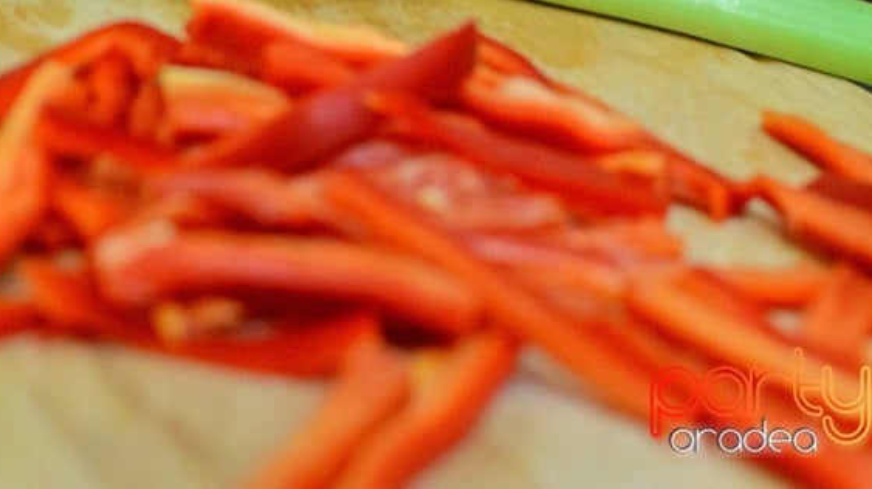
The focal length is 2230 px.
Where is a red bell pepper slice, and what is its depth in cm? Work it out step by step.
Position in the image: (279, 274)
Opposite edges: (90, 249), (471, 296)
Size in the image = √((471 − 90)² + (296 − 249)²) = 384 px
Physical size ≈ 6.8 cm
Distance from the camera = focal length × physical size ÷ size in the image = 2230 × 6.8 ÷ 384 = 39.5 cm
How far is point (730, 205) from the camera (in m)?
0.439
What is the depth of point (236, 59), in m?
0.450
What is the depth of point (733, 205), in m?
0.440
